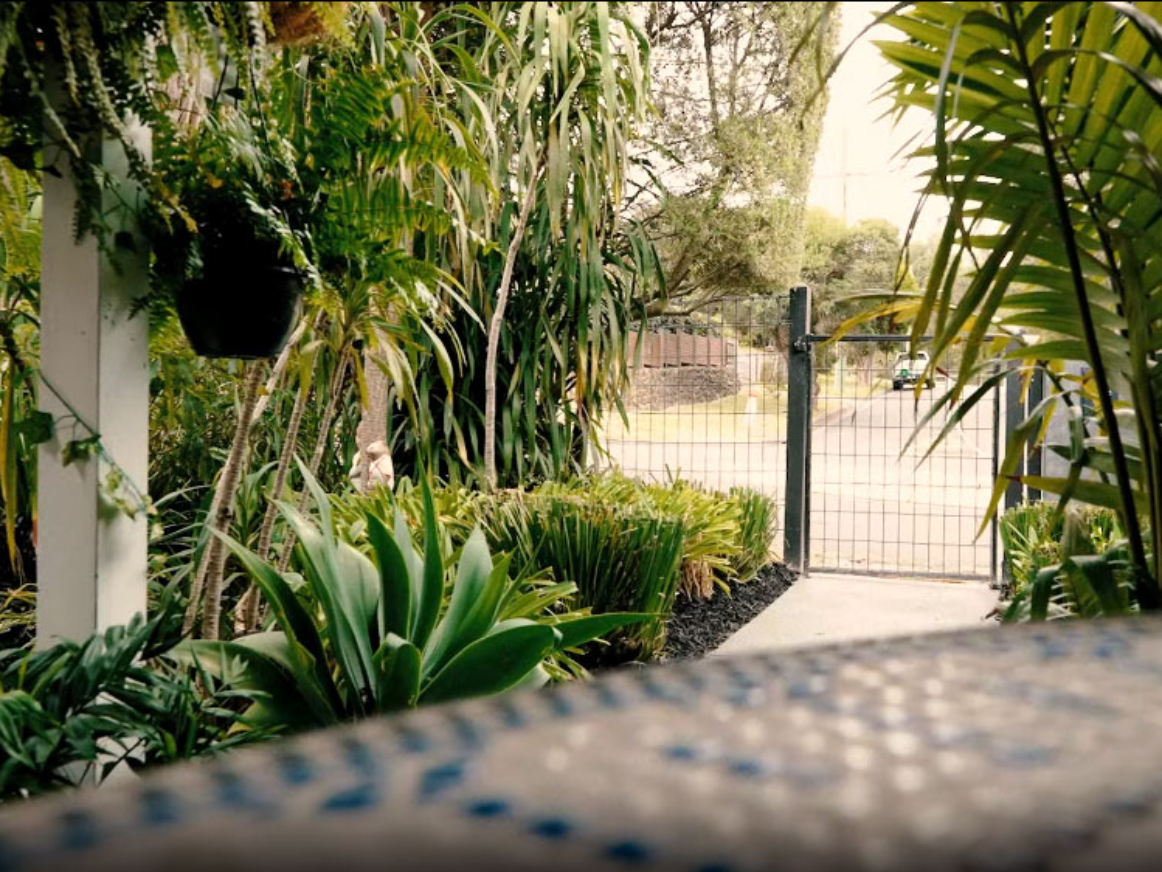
Measure the width of the black hanging pot located at (241, 303) from the image. ~0.22 meters
Guess the length of the agave plant located at (387, 622). ~0.84 meters
Find the depth of the black hanging pot located at (241, 303). ~2.12 meters
